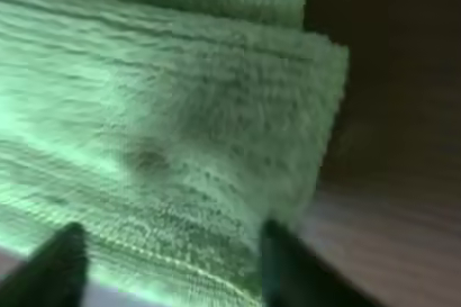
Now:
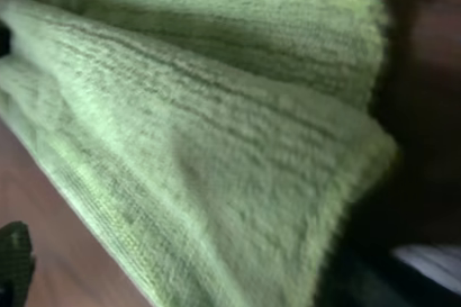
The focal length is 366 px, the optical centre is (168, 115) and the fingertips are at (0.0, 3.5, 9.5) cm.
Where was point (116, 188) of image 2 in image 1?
[24, 173]
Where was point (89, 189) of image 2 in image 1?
out of view
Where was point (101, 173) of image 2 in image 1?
out of view
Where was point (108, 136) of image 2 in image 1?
out of view
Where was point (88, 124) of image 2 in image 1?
out of view
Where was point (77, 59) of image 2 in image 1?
out of view
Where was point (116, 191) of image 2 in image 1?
[25, 177]
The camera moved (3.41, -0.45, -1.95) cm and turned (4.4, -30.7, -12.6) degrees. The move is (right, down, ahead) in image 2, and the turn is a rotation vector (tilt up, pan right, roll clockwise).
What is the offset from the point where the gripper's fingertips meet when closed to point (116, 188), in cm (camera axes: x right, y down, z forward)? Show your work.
Match in image 1: (24, 173)
Lens distortion: small
Without the rotation = (24, 173) rotated by (-4.4, 30.7, 12.6) degrees = (214, 188)
Disparity in x = 214 - 116 = 98 px
Pixels from centre = 214 - 168 = 46 px
Depth = (focal length * move right - pixels from centre * move ahead) / disparity = (366 * 3.41 - 46 * (-1.95)) / 98 = (1248.06 - (-89.7)) / 98 = 1337.76 / 98 = 13.7 cm
Right of the camera = (x - centre x) * depth / focal length = (116 - 168) * 13.7 / 366 = -1.9 cm
Down from the camera = (y - centre y) * depth / focal length = (188 - 115) * 13.7 / 366 = 2.7 cm
Offset = (right, down, depth) - fingertips = (-1.9, 2.7, 13.7) - (0.0, 3.5, 9.5) = (-1.9, -0.8, 4.2) cm
Is that point where the fingertips would close? no
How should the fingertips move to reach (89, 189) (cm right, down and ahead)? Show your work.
Match in image 1: out of view, so can't triangulate
Depth by eye ~ 15.9 cm
Right of the camera = (x - centre x) * depth / focal length = (89 - 168) * 15.9 / 366 = -3.4 cm
Down from the camera = (y - centre y) * depth / focal length = (189 - 115) * 15.9 / 366 = 3.2 cm
Offset = (right, down, depth) - fingertips = (-3.4, 3.2, 15.9) - (0.0, 3.5, 9.5) = (-3.4, -0.3, 6.4) cm
Is that point where the fingertips would close? no
